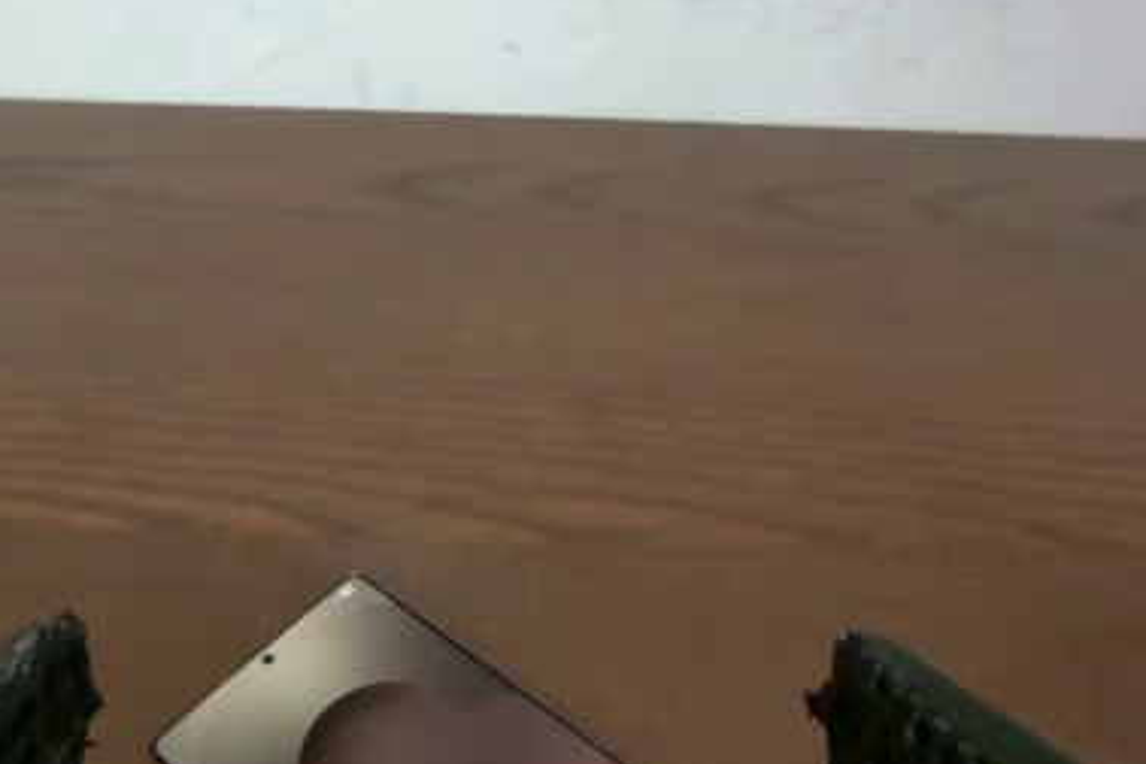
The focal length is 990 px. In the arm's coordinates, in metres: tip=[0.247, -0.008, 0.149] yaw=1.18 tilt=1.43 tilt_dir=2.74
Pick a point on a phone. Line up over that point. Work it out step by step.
Phone: pixel (368, 762)
Where the gripper would land: below the image
Gap right in the image ≈ -0.021 m
Gap up in the image ≈ 0.084 m
Image right, in the arm's axes = (cos(yaw), sin(yaw)) = (cos(1.18), sin(1.18)) = (0.381, 0.925)
Image up, in the arm's axes = (-sin(yaw), cos(yaw)) = (-0.925, 0.381)
Move = gap right × image right + gap up × image up = -0.021 × (0.381, 0.925) + 0.084 × (-0.925, 0.381) = (-0.086, 0.013) m
New position = tip + move = (0.247, -0.008) + (-0.086, 0.013) = (0.161, 0.005) m
Length of the move = √((-0.086)² + 0.013²) = 0.087 m
Lined up already (within 0.02 m)? 0.087 ≥ 0.02, so no
